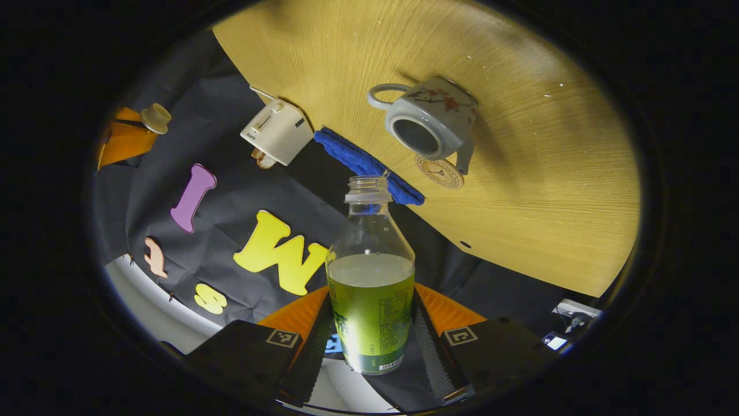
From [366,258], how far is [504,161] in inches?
9.74

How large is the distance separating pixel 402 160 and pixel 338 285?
39.1cm

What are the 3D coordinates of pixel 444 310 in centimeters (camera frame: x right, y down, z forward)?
(4.6, 6.9, 8.9)

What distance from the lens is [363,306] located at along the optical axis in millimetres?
90

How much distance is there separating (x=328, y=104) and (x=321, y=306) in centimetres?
43.5

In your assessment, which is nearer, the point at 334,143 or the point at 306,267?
the point at 334,143

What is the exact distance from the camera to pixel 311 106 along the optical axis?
40.0 cm

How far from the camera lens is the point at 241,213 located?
536 mm

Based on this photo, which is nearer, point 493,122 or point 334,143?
point 493,122

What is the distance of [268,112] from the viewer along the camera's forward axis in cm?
34.1

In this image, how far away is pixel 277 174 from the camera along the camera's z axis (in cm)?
55.5

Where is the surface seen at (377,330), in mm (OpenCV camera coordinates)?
(5, 84, 90)

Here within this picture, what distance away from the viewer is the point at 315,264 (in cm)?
63.6

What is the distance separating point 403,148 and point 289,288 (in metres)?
0.692

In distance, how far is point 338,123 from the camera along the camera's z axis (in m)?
0.425

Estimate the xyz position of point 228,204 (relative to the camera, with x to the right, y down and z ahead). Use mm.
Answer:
(-501, -24, 512)

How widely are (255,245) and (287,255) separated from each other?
0.129 metres

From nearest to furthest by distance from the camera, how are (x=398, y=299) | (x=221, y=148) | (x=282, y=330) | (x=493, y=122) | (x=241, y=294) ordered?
(x=282, y=330), (x=398, y=299), (x=493, y=122), (x=221, y=148), (x=241, y=294)

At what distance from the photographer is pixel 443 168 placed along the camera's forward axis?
33.8cm

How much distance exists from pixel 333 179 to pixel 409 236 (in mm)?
370

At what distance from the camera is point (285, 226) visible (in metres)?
0.588

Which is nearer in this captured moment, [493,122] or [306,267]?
[493,122]

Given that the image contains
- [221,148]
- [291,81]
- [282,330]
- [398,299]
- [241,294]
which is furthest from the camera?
[241,294]
